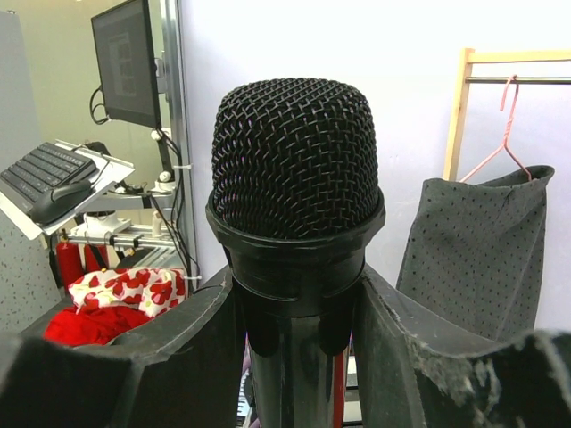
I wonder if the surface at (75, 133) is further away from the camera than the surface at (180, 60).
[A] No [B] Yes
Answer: B
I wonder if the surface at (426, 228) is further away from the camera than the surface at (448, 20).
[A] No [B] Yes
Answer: A
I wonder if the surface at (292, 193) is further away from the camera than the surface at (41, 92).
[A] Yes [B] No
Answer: B
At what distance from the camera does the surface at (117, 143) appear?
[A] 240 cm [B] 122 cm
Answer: A
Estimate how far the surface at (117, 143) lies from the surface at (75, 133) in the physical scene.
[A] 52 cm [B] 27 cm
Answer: B
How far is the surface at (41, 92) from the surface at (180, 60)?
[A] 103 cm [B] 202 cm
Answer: B
